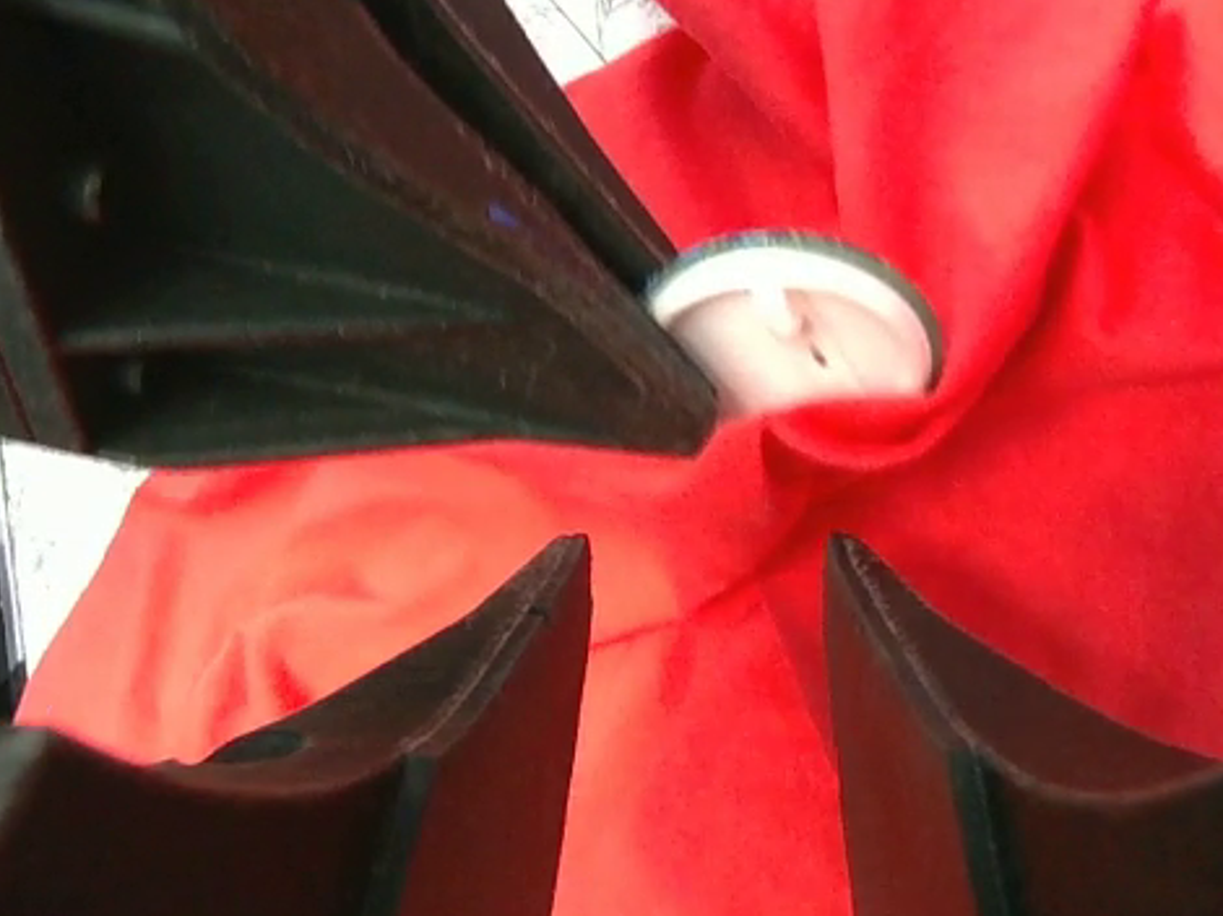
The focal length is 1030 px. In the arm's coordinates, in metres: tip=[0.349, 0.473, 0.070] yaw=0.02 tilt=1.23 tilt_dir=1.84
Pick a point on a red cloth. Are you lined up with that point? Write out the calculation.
Red cloth: pixel (1167, 74)
Going straight down, the gripper lands at: (841, 586)
Error right in the image ≈ 0.066 m
Error up in the image ≈ 0.070 m
Image right, in the arm's axes = (cos(yaw), sin(yaw)) = (cos(0.02), sin(0.02)) = (1.000, 0.020)
Image up, in the arm's axes = (-sin(yaw), cos(yaw)) = (-0.020, 1.000)
Move = error right × image right + error up × image up = 0.066 × (1.000, 0.020) + 0.070 × (-0.020, 1.000) = (0.065, 0.071) m
New position = tip + move = (0.349, 0.473) + (0.065, 0.071) = (0.414, 0.544) m
Length of the move = √(0.065² + 0.071²) = 0.096 m
Lined up (within 0.02 m)? 0.096 ≥ 0.02, so no
